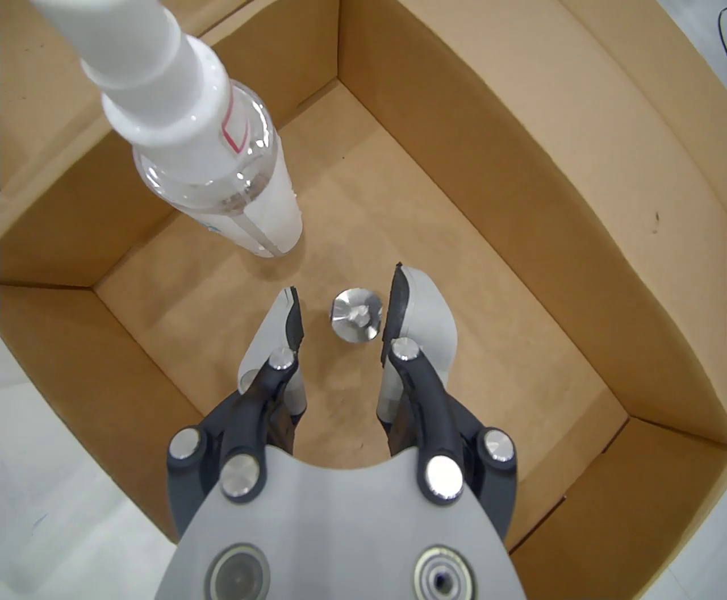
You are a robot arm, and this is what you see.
**Question:** From this vantage point, how far off is the spot at pixel column 291, row 162? In cm, please. A rough figure will do. Tell me briefly.
**Answer:** Roughly 17 cm.

**Question:** From the camera, how far is the spot at pixel column 405, row 94? In cm, please. A rough figure will do. Answer in a sentence.
**Answer:** I'd estimate 14 cm.

**Question:** Pick the nearer of the spot at pixel column 523, row 508 and the spot at pixel column 580, row 149. Tell me briefly.
**Answer:** Should be the spot at pixel column 580, row 149.

**Question:** Distance of the spot at pixel column 287, row 250 from the lens? In cm, please. A rough figure will do. Answer in a sentence.
**Answer:** It's 16 cm away.

